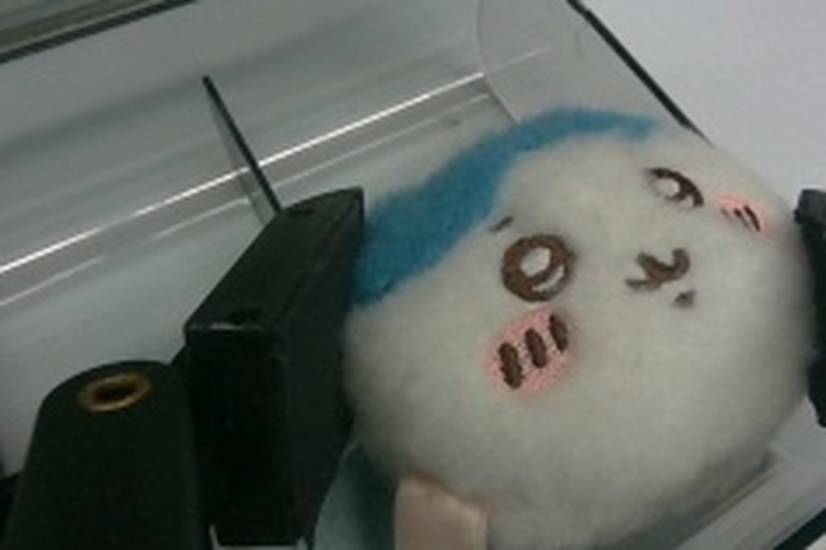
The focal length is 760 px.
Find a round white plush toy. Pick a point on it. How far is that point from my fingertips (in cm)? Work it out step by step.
Where the fingertips would meet: pixel (572, 271), depth ≈ 11.4 cm
Round white plush toy: pixel (607, 380), depth ≈ 7.1 cm
Forward = object depth − fingertip depth = 7.1 − 11.4 = -4.3 cm
Right of the fingertips ≈ 0.0 cm
Down from the fingertips ≈ 0.7 cm
Distance = √(forward² + right² + down²) = √((-4.3)² + 0.0² + 0.7²) = 4.4 cm
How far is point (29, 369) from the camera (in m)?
0.137
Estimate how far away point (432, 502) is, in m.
0.070
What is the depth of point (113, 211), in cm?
15.3
